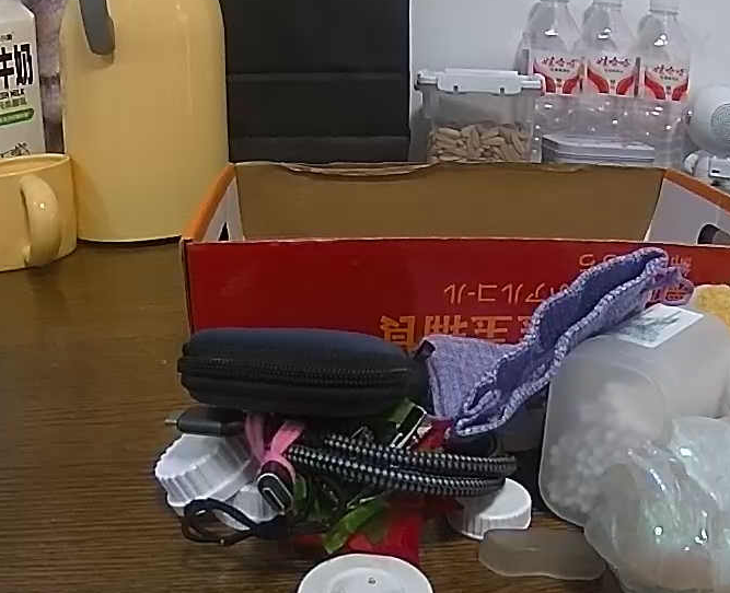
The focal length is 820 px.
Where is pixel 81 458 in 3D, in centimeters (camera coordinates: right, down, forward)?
(-12.0, 6.5, 32.4)

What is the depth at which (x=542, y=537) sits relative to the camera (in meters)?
0.26

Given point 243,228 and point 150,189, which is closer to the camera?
point 243,228

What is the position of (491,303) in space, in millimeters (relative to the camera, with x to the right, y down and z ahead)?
(58, 3, 376)

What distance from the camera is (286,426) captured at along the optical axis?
253 millimetres

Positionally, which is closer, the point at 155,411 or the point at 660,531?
the point at 660,531

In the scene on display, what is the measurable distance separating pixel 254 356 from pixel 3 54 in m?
0.57

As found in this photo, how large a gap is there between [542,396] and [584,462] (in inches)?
1.07

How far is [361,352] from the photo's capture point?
0.837 ft

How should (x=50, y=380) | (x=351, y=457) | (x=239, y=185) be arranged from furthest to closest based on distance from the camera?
(x=239, y=185)
(x=50, y=380)
(x=351, y=457)

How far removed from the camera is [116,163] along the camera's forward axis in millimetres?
624

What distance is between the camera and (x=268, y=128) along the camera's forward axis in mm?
769

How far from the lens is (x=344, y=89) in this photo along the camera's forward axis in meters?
0.76

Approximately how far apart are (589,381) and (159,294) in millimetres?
336

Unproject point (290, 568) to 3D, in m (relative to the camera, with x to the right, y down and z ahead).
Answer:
(-0.025, 0.088, 0.255)

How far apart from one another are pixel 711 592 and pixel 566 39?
0.76 m

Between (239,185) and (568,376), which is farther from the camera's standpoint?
(239,185)

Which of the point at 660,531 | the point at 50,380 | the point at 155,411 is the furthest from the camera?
the point at 50,380

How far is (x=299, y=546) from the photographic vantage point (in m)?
0.27

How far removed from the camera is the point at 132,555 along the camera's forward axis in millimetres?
262

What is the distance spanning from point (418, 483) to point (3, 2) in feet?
2.15

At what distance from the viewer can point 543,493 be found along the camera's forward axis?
27.9 centimetres

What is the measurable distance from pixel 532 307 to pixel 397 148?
42.6 centimetres
